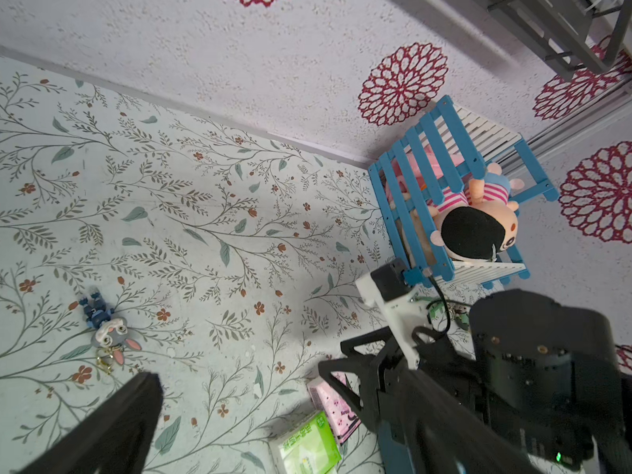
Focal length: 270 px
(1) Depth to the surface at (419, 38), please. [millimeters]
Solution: About 480 millimeters.
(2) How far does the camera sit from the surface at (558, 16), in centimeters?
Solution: About 35.1 centimeters.
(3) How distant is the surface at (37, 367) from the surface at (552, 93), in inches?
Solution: About 38.8 inches.
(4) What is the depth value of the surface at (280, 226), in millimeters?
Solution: About 466 millimeters.
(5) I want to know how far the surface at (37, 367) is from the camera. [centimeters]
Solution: About 23.3 centimeters.
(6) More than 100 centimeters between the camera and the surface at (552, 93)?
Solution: No.
